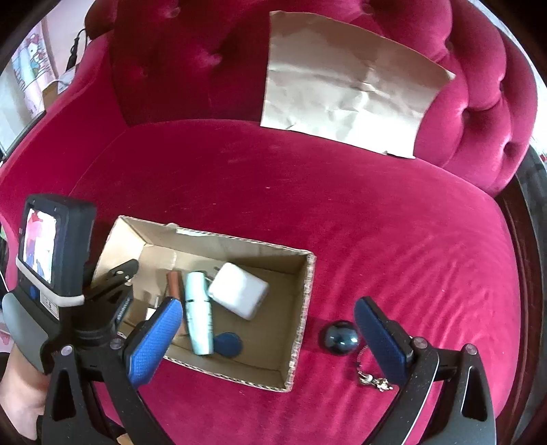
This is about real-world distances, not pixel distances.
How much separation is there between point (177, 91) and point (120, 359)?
487 millimetres

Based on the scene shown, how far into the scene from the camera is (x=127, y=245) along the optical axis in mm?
213

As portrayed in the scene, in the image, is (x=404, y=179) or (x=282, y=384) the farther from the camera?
(x=404, y=179)

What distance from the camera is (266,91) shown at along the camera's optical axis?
31.7cm

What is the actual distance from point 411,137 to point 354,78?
165mm

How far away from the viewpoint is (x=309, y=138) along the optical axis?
344 millimetres

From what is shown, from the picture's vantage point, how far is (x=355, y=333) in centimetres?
17.8

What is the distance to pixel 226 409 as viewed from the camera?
17.0 centimetres

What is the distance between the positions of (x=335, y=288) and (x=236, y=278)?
11.5 cm

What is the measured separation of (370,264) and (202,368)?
222 millimetres

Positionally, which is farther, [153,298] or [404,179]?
[404,179]

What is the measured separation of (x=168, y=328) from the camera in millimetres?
89

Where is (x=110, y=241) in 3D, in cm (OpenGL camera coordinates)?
(-17.3, -0.5, -18.0)

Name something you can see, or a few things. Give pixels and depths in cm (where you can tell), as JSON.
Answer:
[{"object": "dark blue round cap", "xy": [228, 344], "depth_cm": 19.3}, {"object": "white plug charger", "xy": [239, 291], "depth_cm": 19.9}, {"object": "cardboard box", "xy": [304, 301], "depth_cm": 15.9}, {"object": "brown lipstick tube", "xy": [173, 284], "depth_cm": 21.4}, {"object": "chain", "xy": [375, 381]}, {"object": "seat cushion", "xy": [307, 192], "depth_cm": 29.0}]

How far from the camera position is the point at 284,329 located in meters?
0.209

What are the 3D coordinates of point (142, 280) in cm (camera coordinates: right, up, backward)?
(-16.2, -5.5, -22.6)

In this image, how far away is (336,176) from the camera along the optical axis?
0.304 m

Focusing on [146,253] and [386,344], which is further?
[146,253]
